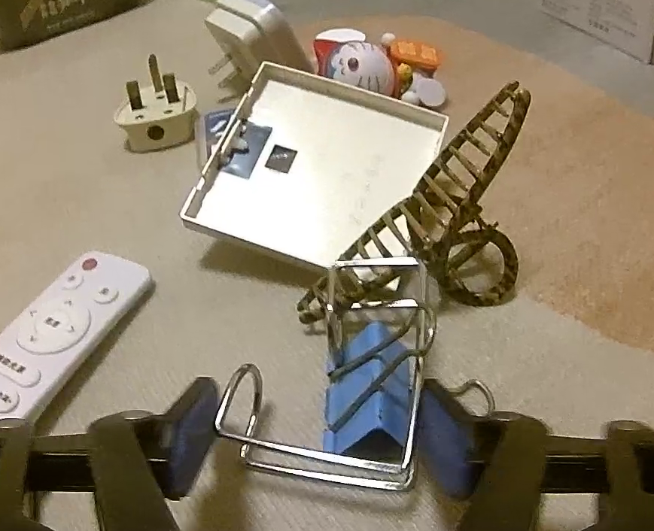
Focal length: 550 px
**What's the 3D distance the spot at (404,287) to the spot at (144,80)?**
~27.9 centimeters

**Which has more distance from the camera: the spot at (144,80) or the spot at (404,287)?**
The spot at (144,80)

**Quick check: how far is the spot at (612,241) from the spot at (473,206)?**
~9.0 centimeters

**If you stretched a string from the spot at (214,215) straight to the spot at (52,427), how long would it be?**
~10.3 centimeters

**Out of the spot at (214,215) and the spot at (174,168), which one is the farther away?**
The spot at (174,168)

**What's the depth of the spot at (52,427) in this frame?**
~17.6 centimeters

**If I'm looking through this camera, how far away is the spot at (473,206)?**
~18.0 centimeters

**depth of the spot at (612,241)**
~22.4 centimeters

